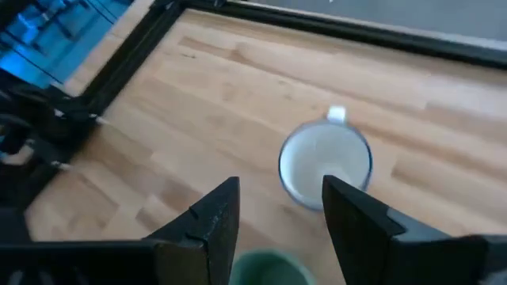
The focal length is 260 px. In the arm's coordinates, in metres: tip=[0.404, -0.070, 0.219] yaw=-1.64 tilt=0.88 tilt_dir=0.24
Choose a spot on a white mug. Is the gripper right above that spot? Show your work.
White mug: pixel (326, 150)
Spot straight below the gripper: (334, 239)
Gap right in the image ≈ 0.011 m (measured parallel to the ground, though from here the point appears left of the landing spot)
Gap up in the image ≈ 0.072 m
Image right, in the arm's axes = (cos(yaw), sin(yaw)) = (cos(-1.64), sin(-1.64)) = (-0.069, -0.998)
Image up, in the arm's axes = (-sin(yaw), cos(yaw)) = (0.998, -0.069)
Move = gap right · image right + gap up · image up = 0.011 · (-0.069, -0.998) + 0.072 · (0.998, -0.069) = (0.071, -0.016) m
New position = tip + move = (0.404, -0.070) + (0.071, -0.016) = (0.475, -0.086) m
Length of the move = √(0.071² + (-0.016)²) = 0.073 m
Lined up (within 0.02 m)? 0.073 ≥ 0.02, so no
